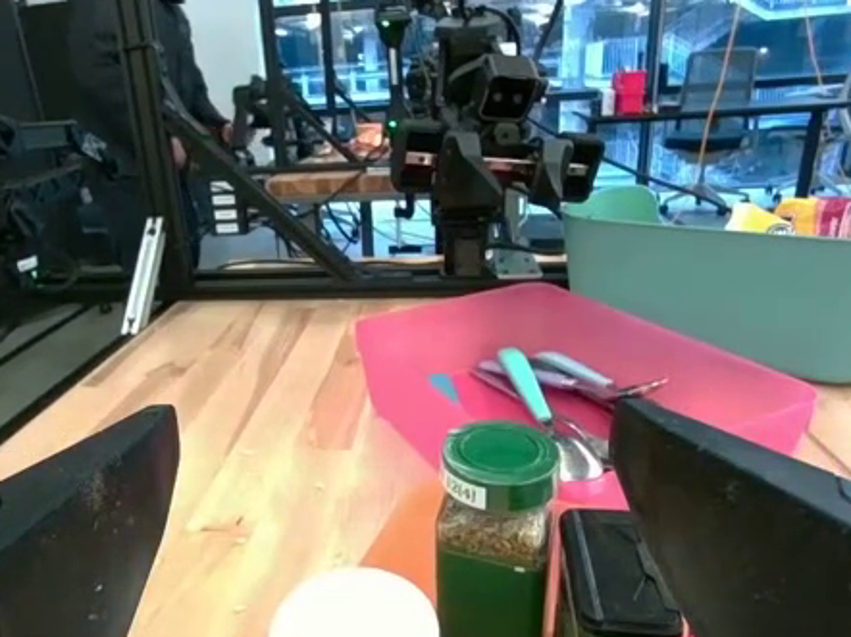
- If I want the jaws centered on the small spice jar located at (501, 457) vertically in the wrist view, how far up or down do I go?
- 68 millimeters down
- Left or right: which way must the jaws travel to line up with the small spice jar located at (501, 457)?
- Right
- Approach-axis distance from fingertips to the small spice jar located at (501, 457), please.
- 105 millimeters
